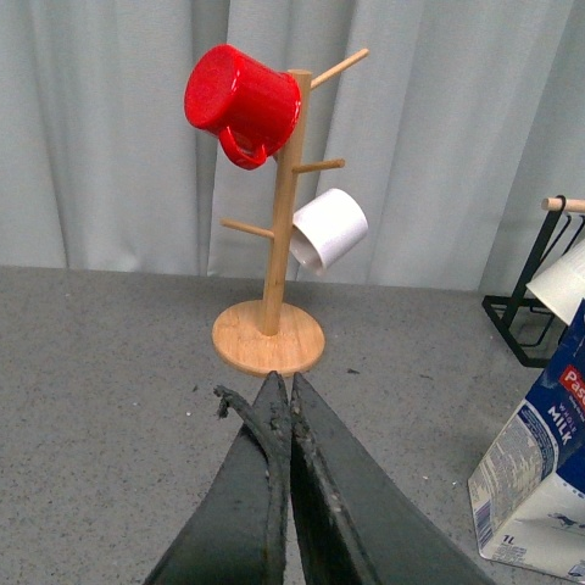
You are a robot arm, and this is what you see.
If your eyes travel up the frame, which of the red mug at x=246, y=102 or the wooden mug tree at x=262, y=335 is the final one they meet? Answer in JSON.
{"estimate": "the red mug"}
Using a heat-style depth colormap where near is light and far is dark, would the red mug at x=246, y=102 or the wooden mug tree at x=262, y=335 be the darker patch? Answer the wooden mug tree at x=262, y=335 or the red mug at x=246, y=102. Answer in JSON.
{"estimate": "the wooden mug tree"}
